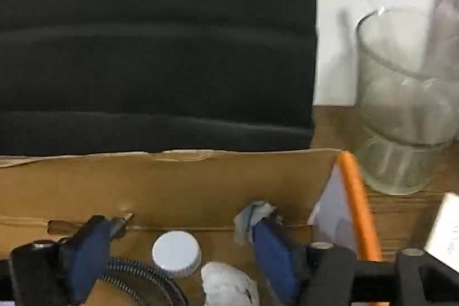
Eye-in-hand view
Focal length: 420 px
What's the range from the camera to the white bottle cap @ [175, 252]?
around 24.6 cm

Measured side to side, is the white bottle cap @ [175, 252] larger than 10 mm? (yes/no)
yes

